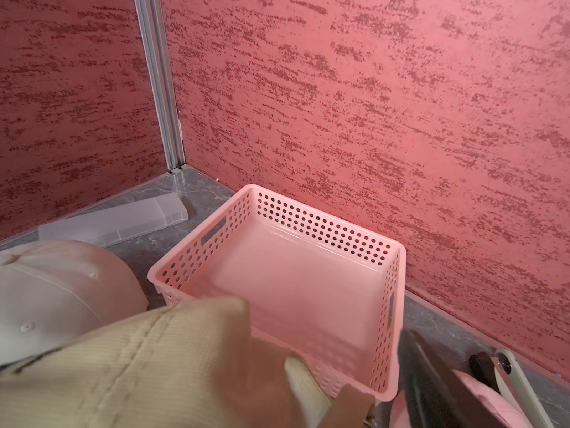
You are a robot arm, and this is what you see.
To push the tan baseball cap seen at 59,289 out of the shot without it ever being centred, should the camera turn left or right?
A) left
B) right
B)

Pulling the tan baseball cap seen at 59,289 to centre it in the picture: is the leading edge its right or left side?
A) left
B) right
B)

